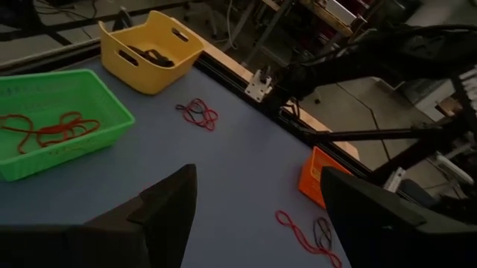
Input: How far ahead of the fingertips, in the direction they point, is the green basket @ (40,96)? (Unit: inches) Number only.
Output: 8.7
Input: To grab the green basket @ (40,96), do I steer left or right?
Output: left
